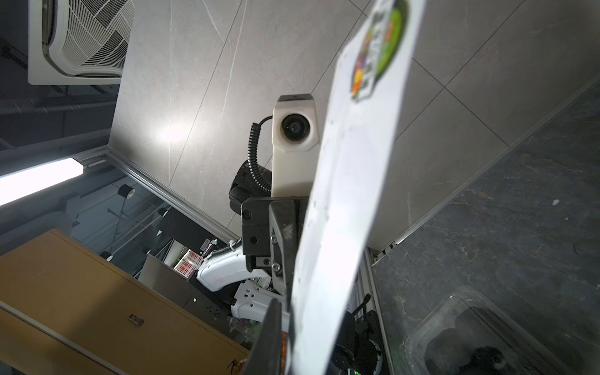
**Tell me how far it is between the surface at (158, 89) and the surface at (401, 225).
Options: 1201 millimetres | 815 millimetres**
815 millimetres

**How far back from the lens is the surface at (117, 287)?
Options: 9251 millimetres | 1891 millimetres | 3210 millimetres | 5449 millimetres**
1891 millimetres

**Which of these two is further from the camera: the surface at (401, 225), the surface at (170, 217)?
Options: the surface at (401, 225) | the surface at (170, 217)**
the surface at (170, 217)

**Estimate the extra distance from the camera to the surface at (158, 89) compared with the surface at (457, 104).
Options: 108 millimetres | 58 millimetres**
108 millimetres

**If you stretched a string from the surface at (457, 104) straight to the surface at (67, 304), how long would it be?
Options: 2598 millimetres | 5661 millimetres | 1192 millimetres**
2598 millimetres

